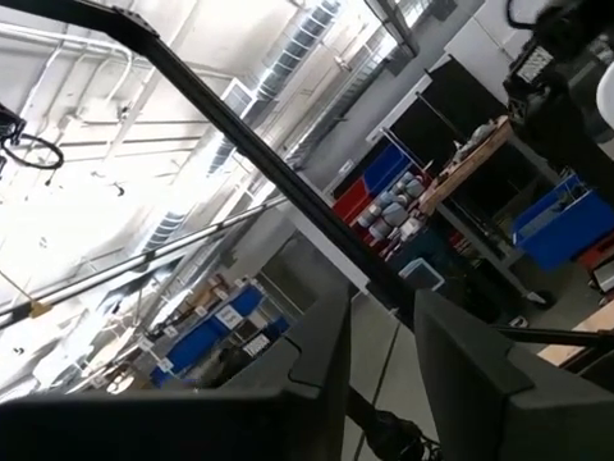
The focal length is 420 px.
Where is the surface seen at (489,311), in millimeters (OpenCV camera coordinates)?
(1184, 528, 2574)

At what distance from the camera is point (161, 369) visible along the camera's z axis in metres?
3.556

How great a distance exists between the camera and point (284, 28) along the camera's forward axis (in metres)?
3.834

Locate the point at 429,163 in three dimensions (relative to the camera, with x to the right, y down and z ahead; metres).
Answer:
(1.259, -0.689, 4.151)

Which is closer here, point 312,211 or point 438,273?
point 312,211

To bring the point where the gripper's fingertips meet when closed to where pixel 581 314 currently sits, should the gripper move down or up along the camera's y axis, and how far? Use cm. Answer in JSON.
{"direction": "down", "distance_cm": 41.8}

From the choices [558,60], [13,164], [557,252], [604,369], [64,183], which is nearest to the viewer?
[558,60]

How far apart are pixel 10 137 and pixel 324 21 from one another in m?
2.596

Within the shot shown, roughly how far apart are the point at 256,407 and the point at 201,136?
4604 millimetres

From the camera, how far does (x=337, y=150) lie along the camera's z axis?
5091 millimetres

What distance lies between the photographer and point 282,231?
5.562 metres

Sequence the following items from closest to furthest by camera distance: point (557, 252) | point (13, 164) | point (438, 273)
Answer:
point (557, 252) < point (438, 273) < point (13, 164)

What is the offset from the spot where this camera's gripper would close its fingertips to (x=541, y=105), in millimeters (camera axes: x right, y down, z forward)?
(306, -193, 439)

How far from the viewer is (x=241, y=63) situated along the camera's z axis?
3.863 m

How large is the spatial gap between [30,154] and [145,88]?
37.11 inches

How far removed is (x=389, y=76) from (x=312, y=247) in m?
2.337

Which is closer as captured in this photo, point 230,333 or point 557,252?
point 557,252

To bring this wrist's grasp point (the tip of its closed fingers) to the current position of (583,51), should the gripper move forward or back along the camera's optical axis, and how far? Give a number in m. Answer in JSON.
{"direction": "forward", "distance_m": 0.253}

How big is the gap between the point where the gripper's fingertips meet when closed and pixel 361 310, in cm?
601.0

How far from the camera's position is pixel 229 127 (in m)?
0.762

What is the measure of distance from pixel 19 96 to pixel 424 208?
8.309 feet

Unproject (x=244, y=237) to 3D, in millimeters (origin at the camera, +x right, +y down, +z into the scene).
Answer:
(-816, 96, 5662)

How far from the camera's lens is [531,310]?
2.459 metres

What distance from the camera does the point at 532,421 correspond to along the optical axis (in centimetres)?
5.0

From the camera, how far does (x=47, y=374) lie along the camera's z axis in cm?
416.9

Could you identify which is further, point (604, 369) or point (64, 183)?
point (64, 183)

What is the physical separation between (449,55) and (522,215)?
2.669 meters
